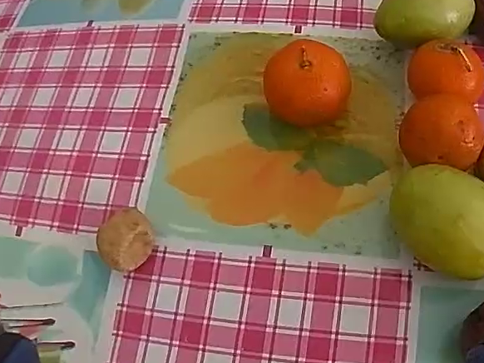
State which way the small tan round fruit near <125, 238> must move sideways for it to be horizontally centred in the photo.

Right

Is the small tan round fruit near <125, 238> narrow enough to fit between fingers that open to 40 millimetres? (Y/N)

Y

